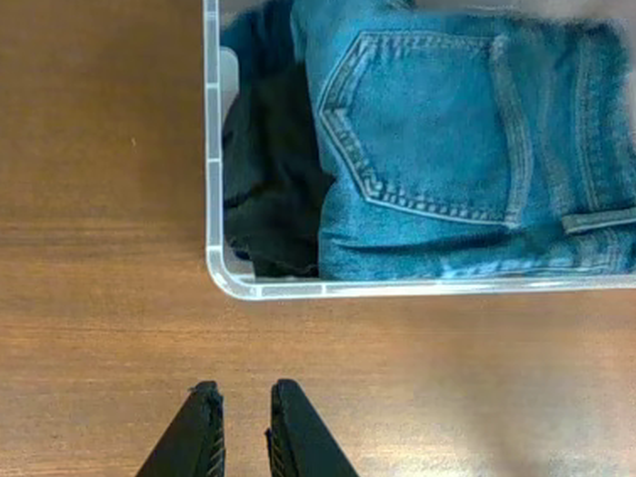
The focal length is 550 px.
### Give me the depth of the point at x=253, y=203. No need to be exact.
39 centimetres.

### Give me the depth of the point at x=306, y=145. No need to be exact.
41 centimetres.

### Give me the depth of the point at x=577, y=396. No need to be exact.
55 centimetres.

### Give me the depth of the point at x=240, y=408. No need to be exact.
46 centimetres.

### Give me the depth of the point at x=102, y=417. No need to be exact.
43 centimetres.

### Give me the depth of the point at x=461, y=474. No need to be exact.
51 centimetres.

